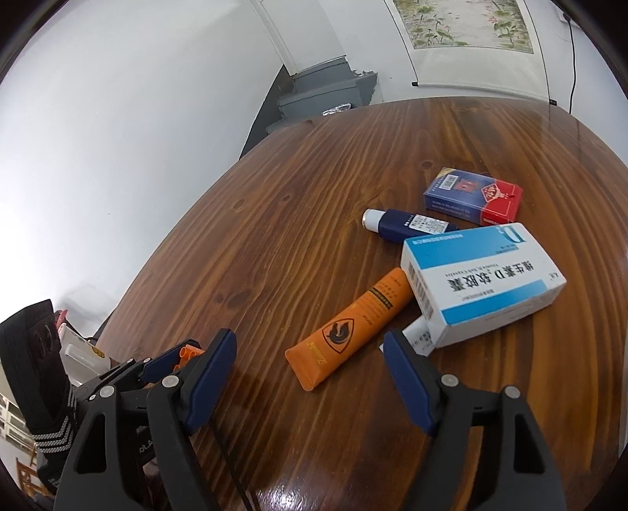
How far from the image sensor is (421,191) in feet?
0.770

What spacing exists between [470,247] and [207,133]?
5.990 feet

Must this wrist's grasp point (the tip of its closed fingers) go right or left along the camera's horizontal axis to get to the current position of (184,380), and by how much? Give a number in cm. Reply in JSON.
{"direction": "left", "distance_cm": 4.7}

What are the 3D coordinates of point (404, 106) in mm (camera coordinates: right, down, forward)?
(238, -405, 470)

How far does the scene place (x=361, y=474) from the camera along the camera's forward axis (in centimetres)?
9.9

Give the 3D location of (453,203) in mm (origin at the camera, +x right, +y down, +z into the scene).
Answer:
(128, -58, 182)

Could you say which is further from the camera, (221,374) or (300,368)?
(300,368)

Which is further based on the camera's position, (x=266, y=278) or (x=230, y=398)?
(x=266, y=278)

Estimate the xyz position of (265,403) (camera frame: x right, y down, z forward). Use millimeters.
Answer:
(-32, 97, 153)

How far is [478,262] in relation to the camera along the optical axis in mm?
115

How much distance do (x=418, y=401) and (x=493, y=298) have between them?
71 millimetres

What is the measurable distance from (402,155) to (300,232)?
19.1cm

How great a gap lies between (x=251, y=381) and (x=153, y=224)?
1.721m

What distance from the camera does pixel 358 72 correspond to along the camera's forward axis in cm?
114.5

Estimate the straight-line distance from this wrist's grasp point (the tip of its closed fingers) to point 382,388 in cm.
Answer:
5.8

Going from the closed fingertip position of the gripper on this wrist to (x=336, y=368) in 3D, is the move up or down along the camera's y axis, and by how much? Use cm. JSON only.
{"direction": "down", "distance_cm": 3.1}

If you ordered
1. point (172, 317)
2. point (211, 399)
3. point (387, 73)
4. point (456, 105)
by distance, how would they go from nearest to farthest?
point (211, 399) < point (172, 317) < point (456, 105) < point (387, 73)

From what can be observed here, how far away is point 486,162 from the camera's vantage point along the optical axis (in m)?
0.222

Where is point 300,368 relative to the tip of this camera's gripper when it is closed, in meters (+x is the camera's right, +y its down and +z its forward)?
(-0.007, 0.031, 0.025)

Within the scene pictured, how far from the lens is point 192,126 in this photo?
1333 millimetres

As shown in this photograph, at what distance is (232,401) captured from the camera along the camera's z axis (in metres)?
0.163

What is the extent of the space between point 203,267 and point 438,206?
29.5cm

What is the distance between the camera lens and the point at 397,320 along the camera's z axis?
0.157m

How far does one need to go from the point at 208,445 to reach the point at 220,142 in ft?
6.114

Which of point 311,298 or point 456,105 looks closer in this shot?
point 311,298

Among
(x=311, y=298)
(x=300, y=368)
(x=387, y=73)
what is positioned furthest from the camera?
(x=387, y=73)

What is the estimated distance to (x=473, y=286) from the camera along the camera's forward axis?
0.346 ft
